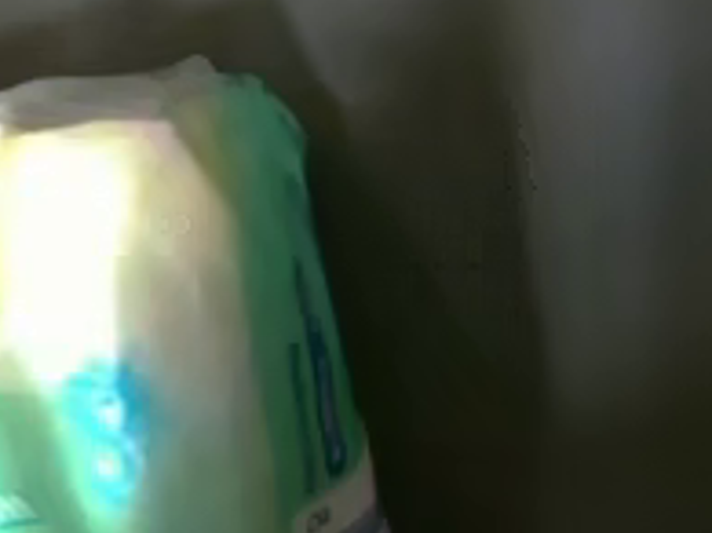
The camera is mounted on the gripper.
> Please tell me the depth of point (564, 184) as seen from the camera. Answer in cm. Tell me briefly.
Looking through the camera, point (564, 184) is about 8.5 centimeters away.
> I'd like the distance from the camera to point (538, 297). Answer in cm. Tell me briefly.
The camera is separated from point (538, 297) by 8.8 centimeters.
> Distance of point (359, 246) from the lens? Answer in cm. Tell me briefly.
Point (359, 246) has a depth from the camera of 8.9 centimeters.
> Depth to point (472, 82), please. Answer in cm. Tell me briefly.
Point (472, 82) sits 8.4 centimeters from the camera.
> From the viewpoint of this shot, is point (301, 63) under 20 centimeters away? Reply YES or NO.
YES.
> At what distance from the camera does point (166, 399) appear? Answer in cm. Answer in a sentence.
From the look of it, point (166, 399) is 6.9 centimeters from the camera.
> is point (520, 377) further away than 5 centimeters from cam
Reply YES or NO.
YES.
